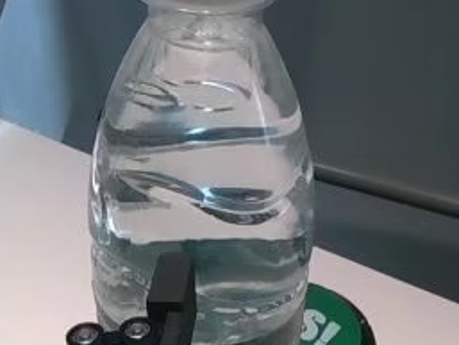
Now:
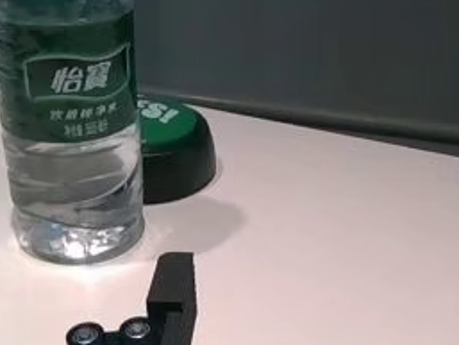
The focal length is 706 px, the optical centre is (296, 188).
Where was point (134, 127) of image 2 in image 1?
out of view
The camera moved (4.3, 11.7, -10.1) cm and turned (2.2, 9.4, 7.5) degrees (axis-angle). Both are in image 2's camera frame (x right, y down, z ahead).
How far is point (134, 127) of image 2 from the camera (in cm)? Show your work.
In image 1: out of view, so can't triangulate
Depth ≈ 31.2 cm
